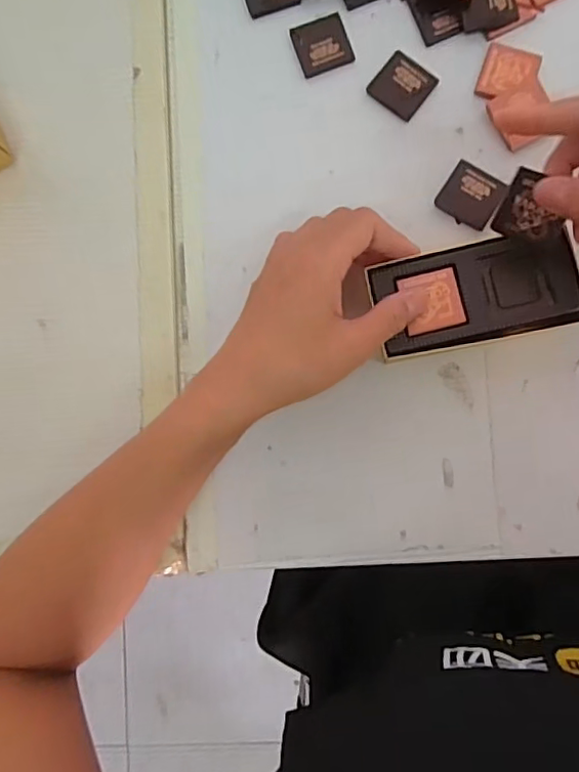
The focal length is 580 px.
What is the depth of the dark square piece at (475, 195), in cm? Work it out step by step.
Edge pixels: (445, 181), (496, 211)
Real span ≈ 3.7 cm
Span in the image = √((496 - 445)² + (211 - 181)²) = 59 px
Distance from the camera = focal length × real span / span in the image = 580 × 3.7 / 59 = 36.4 cm
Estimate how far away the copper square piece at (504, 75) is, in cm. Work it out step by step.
Edge pixels: (481, 67), (536, 83)
Real span ≈ 3.6 cm
Span in the image = √((536 - 481)² + (83 - 67)²) = 57 px
Distance from the camera = focal length × real span / span in the image = 580 × 3.6 / 57 = 36.6 cm
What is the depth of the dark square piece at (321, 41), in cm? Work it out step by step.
Edge pixels: (296, 55), (348, 36)
Real span ≈ 3.5 cm
Span in the image = √((348 - 296)² + (55 - 36)²) = 55 px
Distance from the camera = focal length × real span / span in the image = 580 × 3.5 / 55 = 36.9 cm
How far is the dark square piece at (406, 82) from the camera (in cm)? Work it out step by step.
Edge pixels: (380, 69), (424, 102)
Real span ≈ 3.5 cm
Span in the image = √((424 - 380)² + (102 - 69)²) = 55 px
Distance from the camera = focal length × real span / span in the image = 580 × 3.5 / 55 = 36.9 cm
